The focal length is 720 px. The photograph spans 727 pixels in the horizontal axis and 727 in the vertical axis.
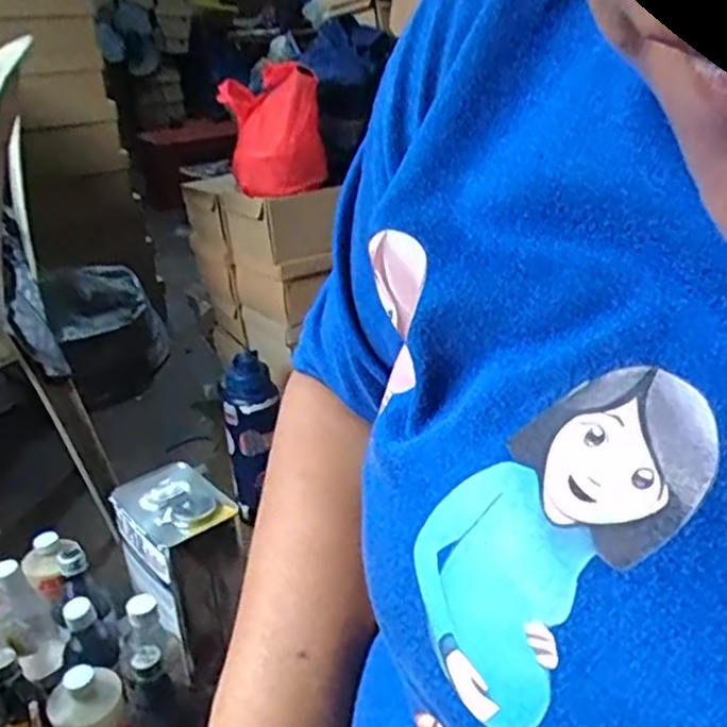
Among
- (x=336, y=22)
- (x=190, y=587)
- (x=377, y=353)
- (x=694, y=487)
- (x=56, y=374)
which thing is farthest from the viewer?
(x=336, y=22)

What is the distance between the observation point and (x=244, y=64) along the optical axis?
8.882 ft

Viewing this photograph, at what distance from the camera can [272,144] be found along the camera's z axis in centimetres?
109.8

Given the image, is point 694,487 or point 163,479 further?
point 163,479

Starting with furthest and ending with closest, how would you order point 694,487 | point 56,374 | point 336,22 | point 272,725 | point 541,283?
1. point 336,22
2. point 56,374
3. point 272,725
4. point 541,283
5. point 694,487

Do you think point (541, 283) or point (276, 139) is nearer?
point (541, 283)

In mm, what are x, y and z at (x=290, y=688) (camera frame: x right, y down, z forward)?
(-28, 124, 275)

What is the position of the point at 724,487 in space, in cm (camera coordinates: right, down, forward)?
(7.4, 2.6, 14.9)

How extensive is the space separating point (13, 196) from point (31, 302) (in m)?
0.15

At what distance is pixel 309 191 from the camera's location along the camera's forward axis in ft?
3.69

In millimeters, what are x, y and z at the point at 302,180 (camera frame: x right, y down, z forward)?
(-94, -281, 1102)

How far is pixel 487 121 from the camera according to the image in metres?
0.21

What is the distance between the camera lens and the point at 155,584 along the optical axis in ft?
2.84

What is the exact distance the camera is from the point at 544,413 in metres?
0.18

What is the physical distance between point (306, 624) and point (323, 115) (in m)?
0.97

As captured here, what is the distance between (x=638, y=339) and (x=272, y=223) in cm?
97.6

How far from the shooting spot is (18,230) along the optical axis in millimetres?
1080

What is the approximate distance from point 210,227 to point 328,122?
0.29m

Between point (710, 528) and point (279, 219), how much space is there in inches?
40.08

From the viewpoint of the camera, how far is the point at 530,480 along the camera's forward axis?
168mm

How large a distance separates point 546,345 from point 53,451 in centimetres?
140.8

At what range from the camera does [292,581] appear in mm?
301

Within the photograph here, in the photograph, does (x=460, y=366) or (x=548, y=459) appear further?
(x=460, y=366)
